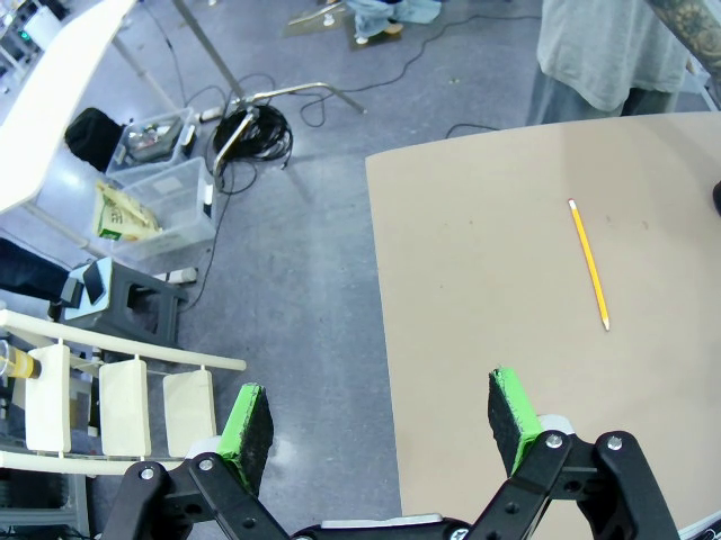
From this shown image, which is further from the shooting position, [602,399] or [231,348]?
[231,348]

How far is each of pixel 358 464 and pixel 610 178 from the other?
3.719 feet

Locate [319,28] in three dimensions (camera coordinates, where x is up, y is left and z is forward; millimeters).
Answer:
(1463, 240, 2112)

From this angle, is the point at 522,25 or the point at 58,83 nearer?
the point at 58,83

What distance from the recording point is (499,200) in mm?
517

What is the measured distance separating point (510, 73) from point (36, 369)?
7.152 feet

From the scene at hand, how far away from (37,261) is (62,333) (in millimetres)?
992

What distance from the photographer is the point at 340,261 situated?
1.531 meters

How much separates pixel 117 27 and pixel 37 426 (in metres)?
1.416

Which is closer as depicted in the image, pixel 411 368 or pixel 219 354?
pixel 411 368

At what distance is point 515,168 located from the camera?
0.528 metres

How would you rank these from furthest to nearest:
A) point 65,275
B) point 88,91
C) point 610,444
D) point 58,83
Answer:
point 88,91, point 65,275, point 58,83, point 610,444

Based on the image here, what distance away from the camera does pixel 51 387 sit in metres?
0.858

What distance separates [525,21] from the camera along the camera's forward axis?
1795mm

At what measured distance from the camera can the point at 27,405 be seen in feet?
2.821

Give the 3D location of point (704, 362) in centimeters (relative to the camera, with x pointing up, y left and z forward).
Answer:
(-11.0, -43.2, 37.1)

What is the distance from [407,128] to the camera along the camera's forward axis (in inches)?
66.18

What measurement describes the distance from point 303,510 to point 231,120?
1799 millimetres

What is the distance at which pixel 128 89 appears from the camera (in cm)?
255.3

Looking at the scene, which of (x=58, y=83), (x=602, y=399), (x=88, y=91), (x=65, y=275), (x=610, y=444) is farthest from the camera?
(x=88, y=91)

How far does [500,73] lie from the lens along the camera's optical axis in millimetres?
1682

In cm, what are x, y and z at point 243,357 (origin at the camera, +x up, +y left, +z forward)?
(-31.1, 43.8, 148.0)

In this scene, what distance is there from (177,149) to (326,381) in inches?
52.67
